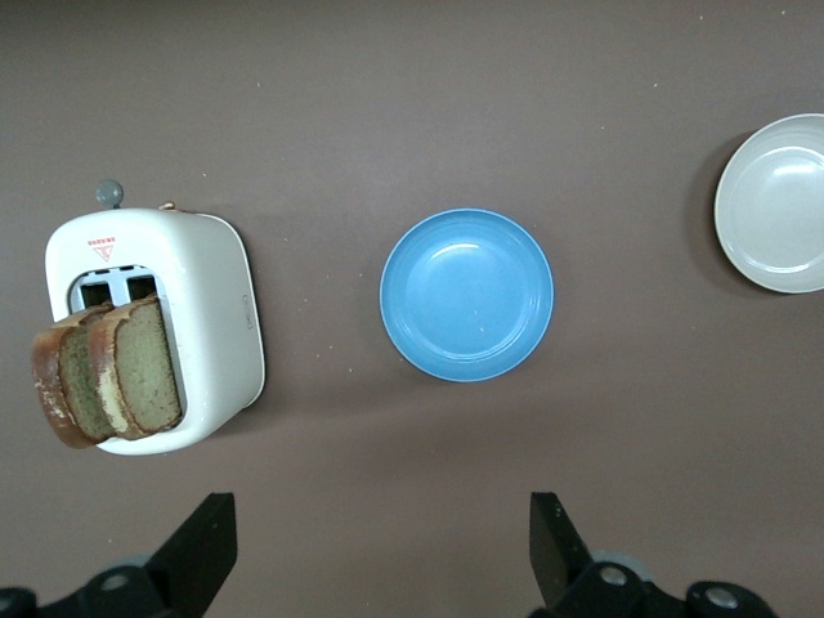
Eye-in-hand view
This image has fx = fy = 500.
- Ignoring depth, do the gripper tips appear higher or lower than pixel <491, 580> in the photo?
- The gripper tips are higher in the photo.
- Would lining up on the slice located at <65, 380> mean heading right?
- No.
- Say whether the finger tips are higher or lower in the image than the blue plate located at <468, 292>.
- In the image, the finger tips appear lower than the blue plate located at <468, 292>.
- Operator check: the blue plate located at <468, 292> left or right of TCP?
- My answer: right.
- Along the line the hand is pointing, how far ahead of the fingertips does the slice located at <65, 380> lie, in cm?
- About 20.7 centimeters.
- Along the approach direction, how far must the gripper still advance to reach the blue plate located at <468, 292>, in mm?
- Approximately 426 millimeters.
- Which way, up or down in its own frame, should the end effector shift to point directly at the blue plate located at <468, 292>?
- Move up.
